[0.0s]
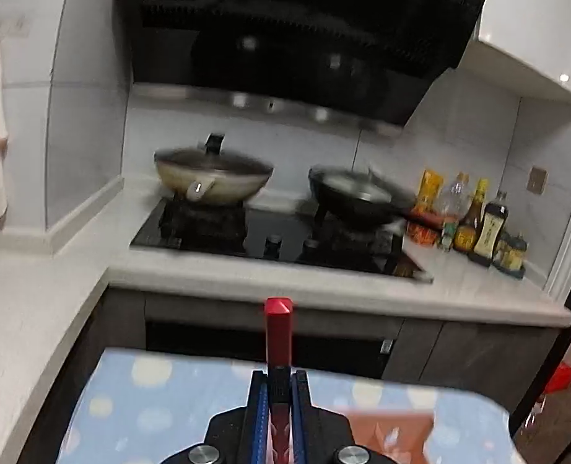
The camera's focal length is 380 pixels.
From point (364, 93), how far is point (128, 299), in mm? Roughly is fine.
893
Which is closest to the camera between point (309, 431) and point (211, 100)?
point (309, 431)
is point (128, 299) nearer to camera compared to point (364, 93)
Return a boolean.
true
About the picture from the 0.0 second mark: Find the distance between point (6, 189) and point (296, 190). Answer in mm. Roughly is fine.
923
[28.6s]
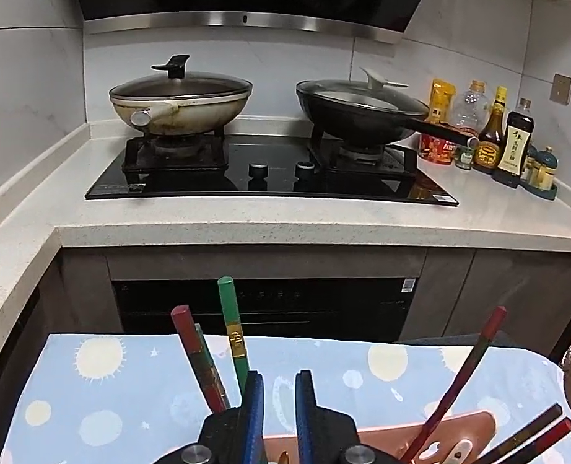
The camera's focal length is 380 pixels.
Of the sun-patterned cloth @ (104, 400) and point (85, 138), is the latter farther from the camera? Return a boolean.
true
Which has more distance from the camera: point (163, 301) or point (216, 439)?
point (163, 301)
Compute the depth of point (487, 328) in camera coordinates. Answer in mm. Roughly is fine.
197
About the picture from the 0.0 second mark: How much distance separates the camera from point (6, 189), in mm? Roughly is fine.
625
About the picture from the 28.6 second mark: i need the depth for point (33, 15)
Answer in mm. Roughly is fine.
586
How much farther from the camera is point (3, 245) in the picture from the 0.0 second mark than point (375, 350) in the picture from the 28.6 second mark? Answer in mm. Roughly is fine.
224
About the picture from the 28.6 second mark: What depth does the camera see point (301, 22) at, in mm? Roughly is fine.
931
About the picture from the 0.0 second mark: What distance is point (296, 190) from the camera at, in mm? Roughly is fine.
1322
